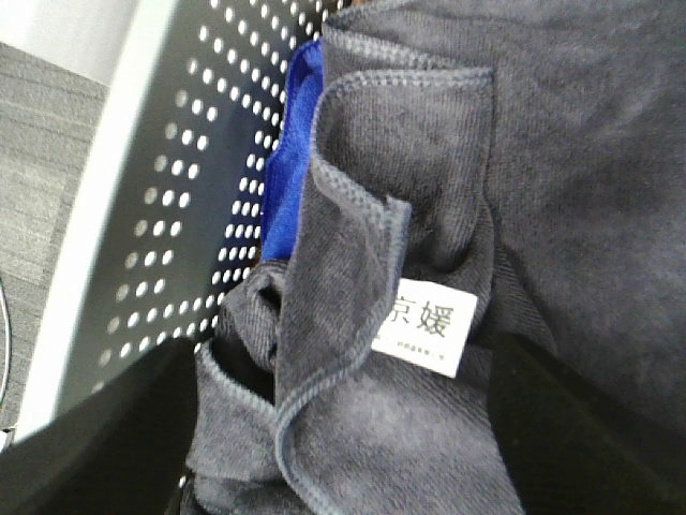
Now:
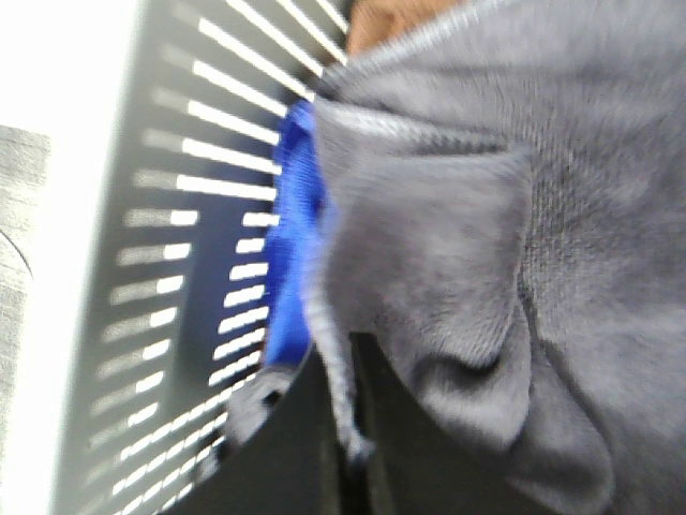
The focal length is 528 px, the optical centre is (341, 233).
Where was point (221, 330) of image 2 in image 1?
[226, 235]
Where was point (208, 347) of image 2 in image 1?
[215, 246]
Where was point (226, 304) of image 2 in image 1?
[233, 211]
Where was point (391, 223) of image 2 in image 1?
[388, 136]
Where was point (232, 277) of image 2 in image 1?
[240, 187]
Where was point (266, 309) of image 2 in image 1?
[258, 229]
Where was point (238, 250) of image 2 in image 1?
[247, 164]
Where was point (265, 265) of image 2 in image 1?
[263, 187]
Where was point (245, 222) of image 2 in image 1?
[256, 140]
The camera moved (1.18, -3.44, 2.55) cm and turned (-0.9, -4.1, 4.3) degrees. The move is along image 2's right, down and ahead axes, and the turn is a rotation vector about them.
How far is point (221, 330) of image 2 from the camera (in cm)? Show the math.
Match in image 1: (226, 235)
Lens distortion: small
Without the rotation = (226, 235) rotated by (0.9, 4.1, -4.3) degrees = (265, 234)
Shift in y = 234 - 330 = -96 px
Pixels from centre = 234 - 233 = 1 px
Depth = (focal length * move down - pixels from centre * move ahead) / shift = (528 * (-3.44) - 1 * 2.55) / (-96) = (-1816.32 - 2.55) / (-96) = -1818.87 / (-96) = 18.9 cm
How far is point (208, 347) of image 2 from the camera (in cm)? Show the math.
Match in image 1: (215, 246)
Lens distortion: small
Without the rotation = (215, 246) rotated by (0.9, 4.1, -4.3) degrees = (255, 245)
Shift in y = 245 - 347 = -102 px
Pixels from centre = 245 - 233 = 12 px
Depth = (focal length * move down - pixels from centre * move ahead) / shift = (528 * (-3.44) - 12 * 2.55) / (-102) = (-1816.32 - 30.6) / (-102) = -1846.92 / (-102) = 18.1 cm
